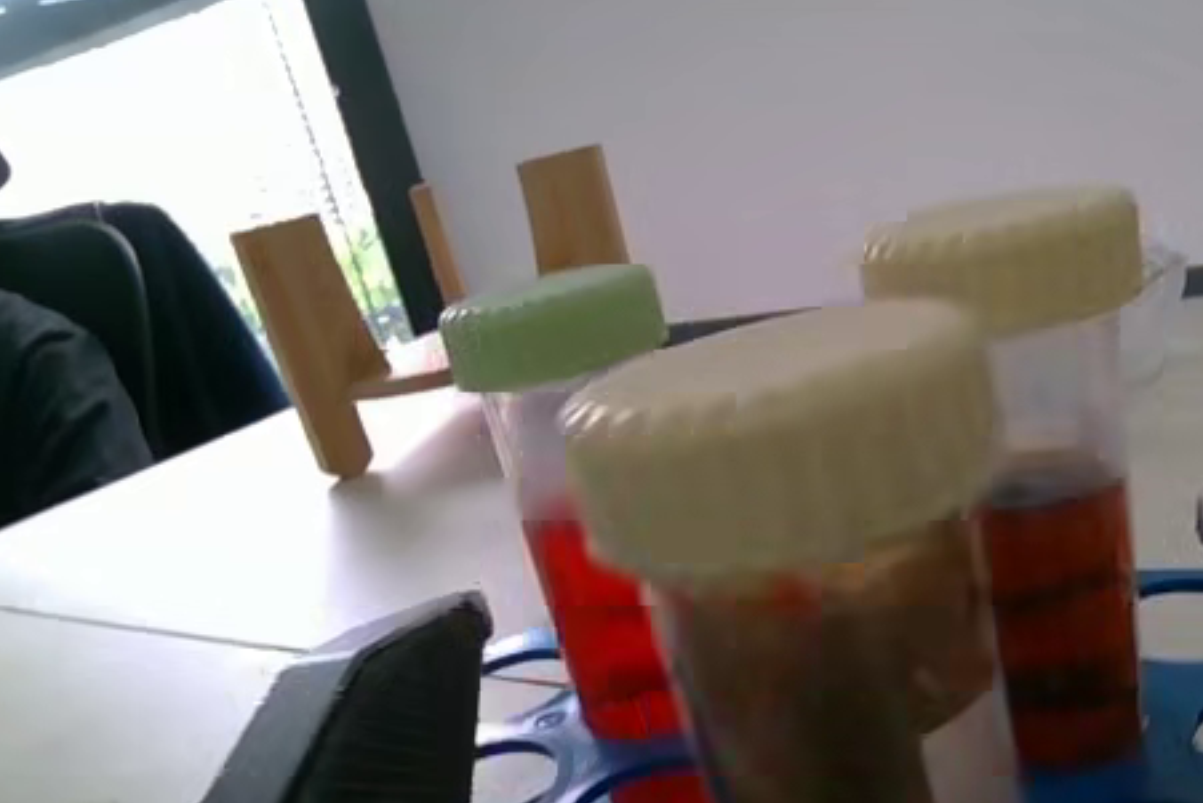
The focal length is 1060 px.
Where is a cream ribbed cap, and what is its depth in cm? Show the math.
Position in the image: (774, 444)
Endpoints: (574, 483), (994, 406)
Size in the image = √((994 - 574)² + (483 - 406)²) = 427 px
Actual size ≈ 3.2 cm
Depth = focal length × actual size / size in the image = 1060 × 3.2 / 427 = 7.9 cm
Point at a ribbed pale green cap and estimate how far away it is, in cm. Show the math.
Position in the image: (566, 324)
Endpoints: (448, 359), (658, 298)
Size in the image = √((658 - 448)² + (359 - 298)²) = 219 px
Actual size ≈ 3.4 cm
Depth = focal length × actual size / size in the image = 1060 × 3.4 / 219 = 16.5 cm
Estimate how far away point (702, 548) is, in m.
0.08
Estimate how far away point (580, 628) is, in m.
0.17
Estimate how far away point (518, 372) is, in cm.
15.4
